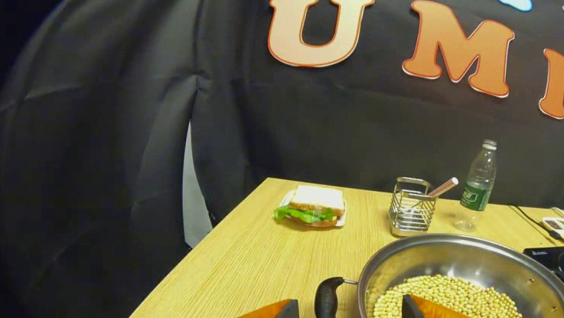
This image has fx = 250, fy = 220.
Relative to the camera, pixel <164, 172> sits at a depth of 0.695 m.
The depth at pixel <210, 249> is 0.354 m.
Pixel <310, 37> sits 0.665 m from the camera.
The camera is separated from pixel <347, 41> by 0.636 m.
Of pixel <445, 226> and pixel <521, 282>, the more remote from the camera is pixel <445, 226>.
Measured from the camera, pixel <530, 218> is 0.390 m away.
